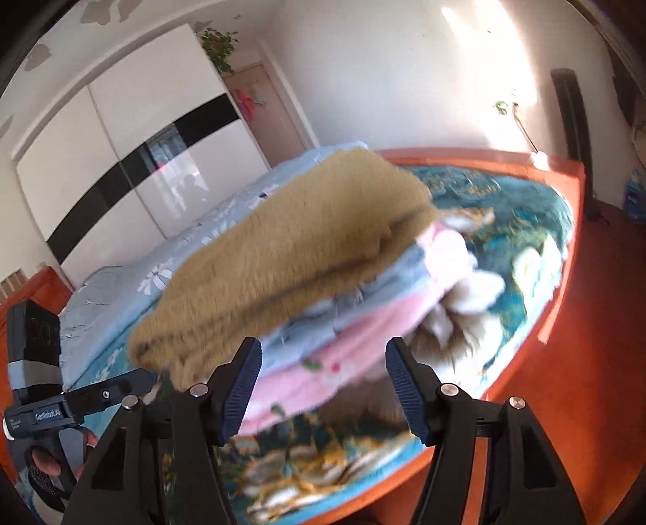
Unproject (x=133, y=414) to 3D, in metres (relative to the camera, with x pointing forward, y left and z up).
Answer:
(0.055, 0.061, -0.044)

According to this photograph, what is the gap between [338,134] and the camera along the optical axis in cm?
258.8

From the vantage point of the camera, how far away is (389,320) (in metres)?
0.209

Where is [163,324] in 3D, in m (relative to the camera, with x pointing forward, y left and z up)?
(0.153, 0.114, -0.032)

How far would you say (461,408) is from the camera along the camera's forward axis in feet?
0.206

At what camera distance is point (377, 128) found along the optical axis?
199.0 centimetres

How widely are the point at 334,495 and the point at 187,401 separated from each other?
19.5 cm

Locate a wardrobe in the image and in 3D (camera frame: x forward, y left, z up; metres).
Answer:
(133,162), at (1.344, 1.433, 0.900)

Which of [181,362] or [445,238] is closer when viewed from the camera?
[181,362]

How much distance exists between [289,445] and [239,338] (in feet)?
0.362

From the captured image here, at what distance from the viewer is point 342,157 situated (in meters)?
0.239

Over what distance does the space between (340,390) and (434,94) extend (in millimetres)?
1872

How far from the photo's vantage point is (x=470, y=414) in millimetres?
59

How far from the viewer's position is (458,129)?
4.203 ft

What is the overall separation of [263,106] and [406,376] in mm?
3667

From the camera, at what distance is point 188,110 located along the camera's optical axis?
1.400m

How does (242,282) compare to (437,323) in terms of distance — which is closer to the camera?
(242,282)
